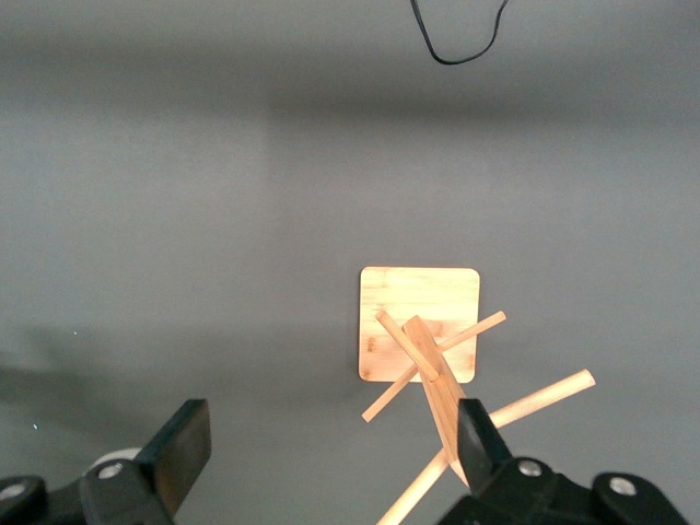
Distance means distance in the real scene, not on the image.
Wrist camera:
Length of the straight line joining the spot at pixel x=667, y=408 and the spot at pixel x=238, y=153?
Approximately 27.9 in.
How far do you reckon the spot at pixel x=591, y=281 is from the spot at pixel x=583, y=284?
Approximately 0.5 in.
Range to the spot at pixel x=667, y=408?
Approximately 23.9 in.
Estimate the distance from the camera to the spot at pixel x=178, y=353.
Approximately 23.9 in.
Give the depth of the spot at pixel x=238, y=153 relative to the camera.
Approximately 22.7 in.
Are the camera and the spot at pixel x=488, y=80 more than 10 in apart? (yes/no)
Yes.
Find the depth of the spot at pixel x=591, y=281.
Approximately 23.2 in.
